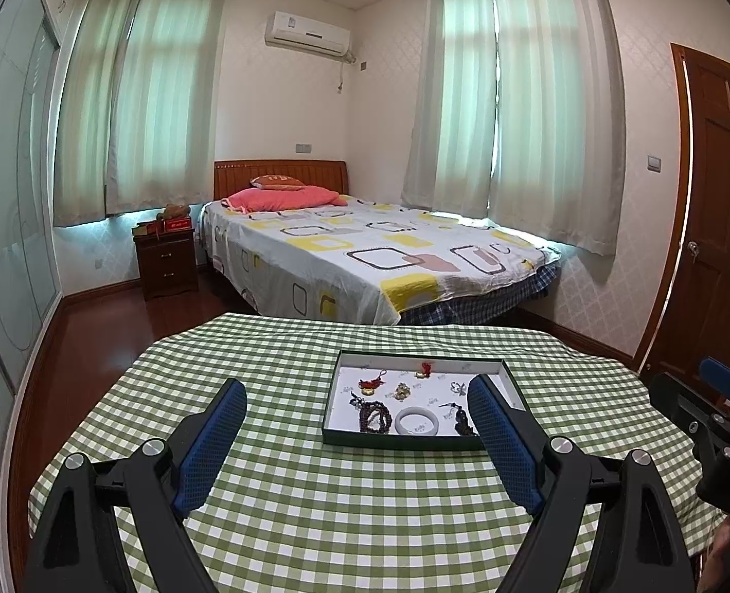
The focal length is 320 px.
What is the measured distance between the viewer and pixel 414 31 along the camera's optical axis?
204.3cm

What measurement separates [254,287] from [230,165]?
1.45 meters

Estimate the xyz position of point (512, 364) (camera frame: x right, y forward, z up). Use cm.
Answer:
(32.4, 62.7, -14.9)

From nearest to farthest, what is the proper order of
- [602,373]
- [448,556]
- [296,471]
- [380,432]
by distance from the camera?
[448,556], [296,471], [380,432], [602,373]

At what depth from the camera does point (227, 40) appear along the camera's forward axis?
73.94 inches

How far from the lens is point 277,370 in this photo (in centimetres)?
58.0

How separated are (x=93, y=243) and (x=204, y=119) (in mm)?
1321

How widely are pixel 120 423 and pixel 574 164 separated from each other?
2.18 meters

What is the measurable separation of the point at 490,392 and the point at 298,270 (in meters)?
1.08

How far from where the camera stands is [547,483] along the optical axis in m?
0.06

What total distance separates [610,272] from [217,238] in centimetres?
251.0

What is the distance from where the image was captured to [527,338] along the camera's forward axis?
2.552 feet

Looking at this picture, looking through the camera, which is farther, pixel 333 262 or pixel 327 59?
pixel 327 59

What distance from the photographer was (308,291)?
1.10 meters

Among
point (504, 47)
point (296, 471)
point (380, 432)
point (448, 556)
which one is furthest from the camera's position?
point (504, 47)

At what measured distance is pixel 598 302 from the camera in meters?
1.55

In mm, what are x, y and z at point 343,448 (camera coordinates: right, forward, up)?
(-30, 420, -220)

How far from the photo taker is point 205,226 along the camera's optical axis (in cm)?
212.0

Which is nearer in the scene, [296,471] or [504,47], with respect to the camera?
[296,471]

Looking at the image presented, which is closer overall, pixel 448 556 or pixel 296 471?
pixel 448 556

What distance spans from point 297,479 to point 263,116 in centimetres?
289.9

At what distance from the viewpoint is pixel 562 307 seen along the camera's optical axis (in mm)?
1748

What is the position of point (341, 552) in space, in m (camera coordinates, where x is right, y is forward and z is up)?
(-0.024, 0.264, -0.284)
